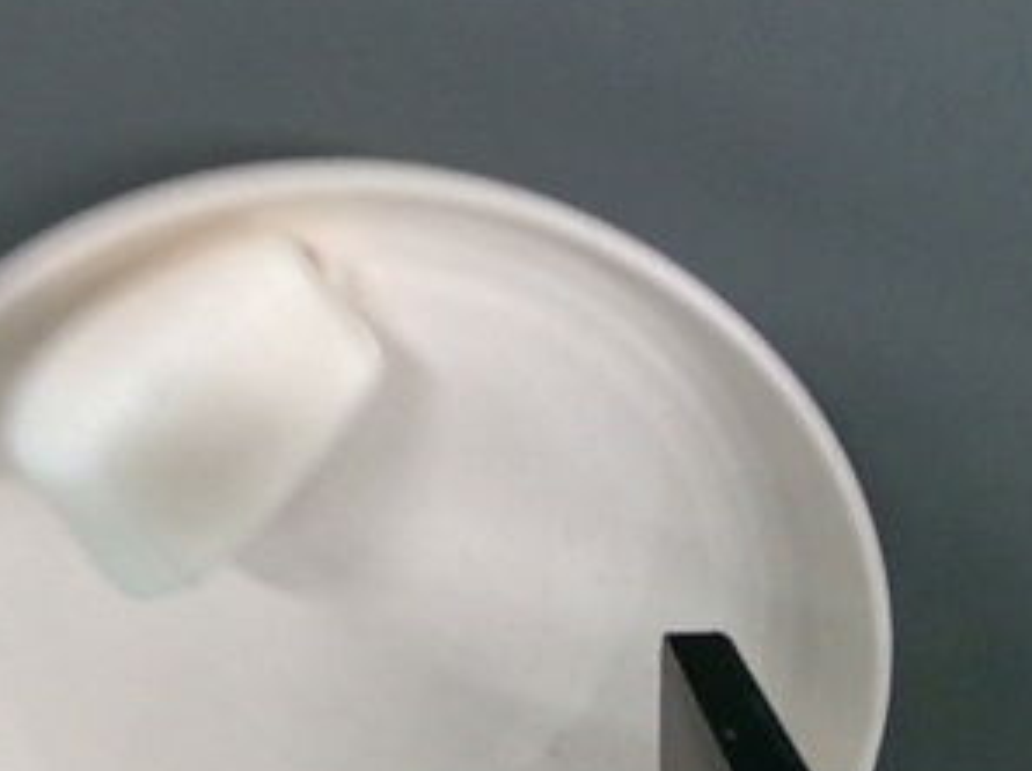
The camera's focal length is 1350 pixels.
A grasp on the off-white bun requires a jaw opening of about six centimetres.
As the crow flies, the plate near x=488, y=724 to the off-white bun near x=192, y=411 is nine centimetres.
